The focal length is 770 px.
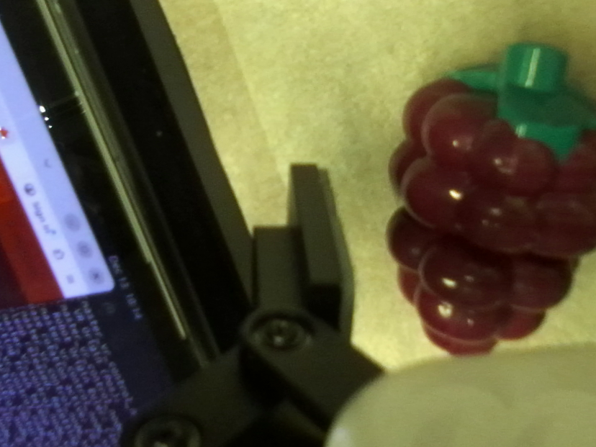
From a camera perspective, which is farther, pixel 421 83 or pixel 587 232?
pixel 421 83

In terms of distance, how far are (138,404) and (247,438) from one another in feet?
0.285

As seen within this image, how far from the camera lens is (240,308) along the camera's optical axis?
0.631 feet

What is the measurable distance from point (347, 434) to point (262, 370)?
0.027 meters

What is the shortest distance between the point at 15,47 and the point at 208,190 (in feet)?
0.182

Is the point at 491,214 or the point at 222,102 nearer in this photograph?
the point at 491,214

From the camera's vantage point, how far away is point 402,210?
6.76 inches

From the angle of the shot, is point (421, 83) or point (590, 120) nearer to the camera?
point (590, 120)

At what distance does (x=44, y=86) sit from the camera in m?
0.152

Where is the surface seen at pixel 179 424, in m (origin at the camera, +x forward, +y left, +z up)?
(0.099, 0.015, -0.025)

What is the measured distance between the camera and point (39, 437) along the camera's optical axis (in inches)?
7.76

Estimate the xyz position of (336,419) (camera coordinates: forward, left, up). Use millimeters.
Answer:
(89, -4, -22)

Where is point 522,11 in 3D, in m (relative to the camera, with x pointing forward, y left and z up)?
(0.183, -0.052, 0.050)

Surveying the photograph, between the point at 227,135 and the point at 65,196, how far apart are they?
4.0 cm

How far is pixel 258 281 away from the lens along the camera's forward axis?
0.127m

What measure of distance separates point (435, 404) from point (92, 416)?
129 millimetres

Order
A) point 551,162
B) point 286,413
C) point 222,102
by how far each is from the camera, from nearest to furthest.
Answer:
point 286,413
point 551,162
point 222,102

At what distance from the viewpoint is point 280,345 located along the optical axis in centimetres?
10.6

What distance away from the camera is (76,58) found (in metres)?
0.149

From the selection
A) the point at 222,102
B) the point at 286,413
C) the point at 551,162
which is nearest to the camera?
the point at 286,413

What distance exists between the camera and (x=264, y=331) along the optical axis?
109 mm

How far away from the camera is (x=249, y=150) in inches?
7.10

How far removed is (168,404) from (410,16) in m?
0.113
